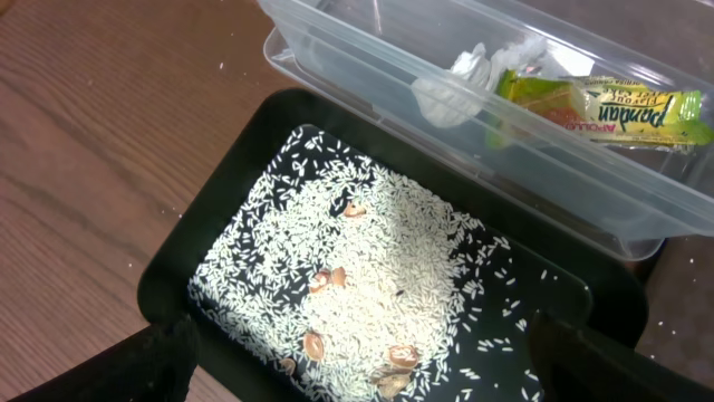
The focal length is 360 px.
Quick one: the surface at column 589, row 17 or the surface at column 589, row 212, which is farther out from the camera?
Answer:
The surface at column 589, row 17.
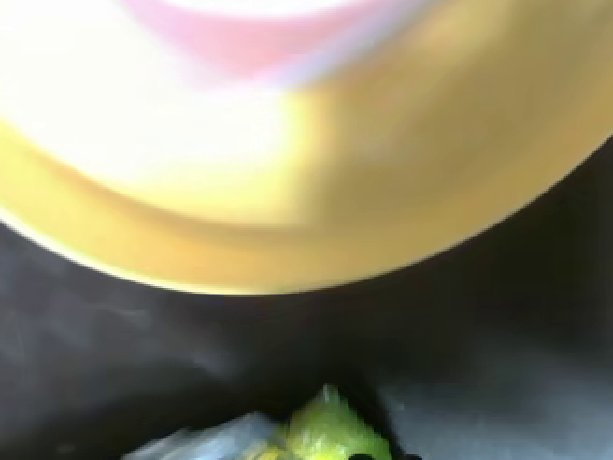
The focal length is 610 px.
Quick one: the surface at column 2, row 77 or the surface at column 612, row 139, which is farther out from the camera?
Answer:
The surface at column 2, row 77.
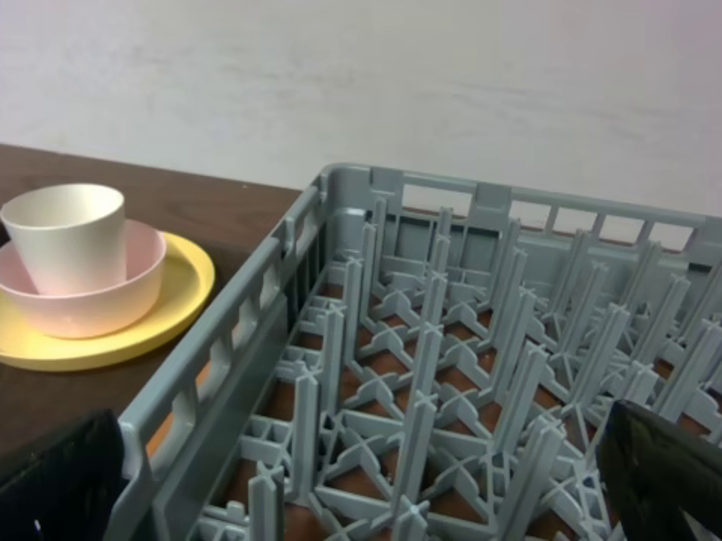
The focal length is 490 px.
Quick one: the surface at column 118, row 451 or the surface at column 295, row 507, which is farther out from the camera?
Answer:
The surface at column 295, row 507.
